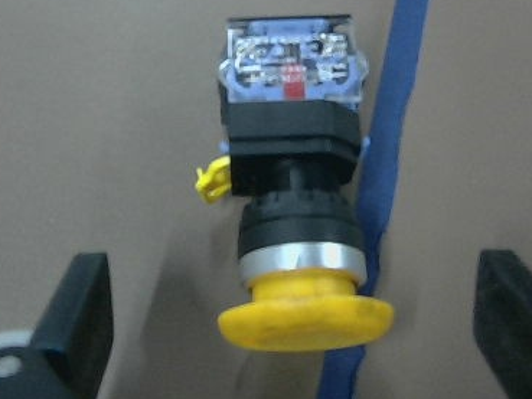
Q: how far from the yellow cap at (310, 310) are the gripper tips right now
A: around 2.3 centimeters
